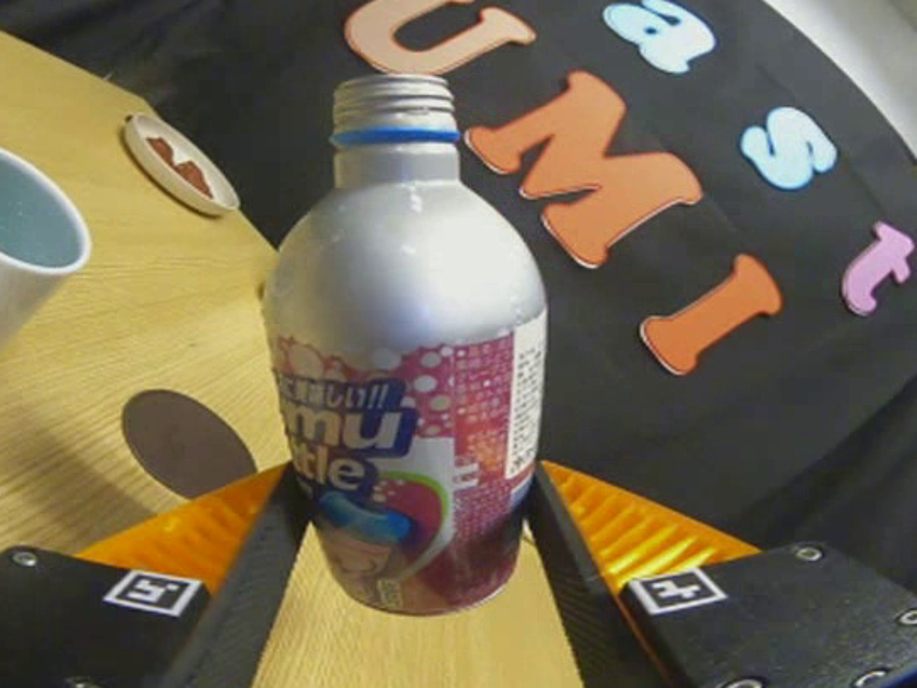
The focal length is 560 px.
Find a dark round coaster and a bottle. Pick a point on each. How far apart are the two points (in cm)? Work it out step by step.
Dark round coaster: at (188, 448), depth ~ 31.5 cm
Bottle: at (407, 295), depth ~ 10.3 cm
Gap in the image plane ~ 18.0 cm
Depth gap = 31.5 - 10.3 = 21.2 cm
Total distance = sqrt(gap in the image plane**2 + depth gap**2) = sqrt(18.0**2 + 21.2**2) = 27.8 cm
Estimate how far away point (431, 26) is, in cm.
82.1
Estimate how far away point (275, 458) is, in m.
0.404
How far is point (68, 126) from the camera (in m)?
0.445
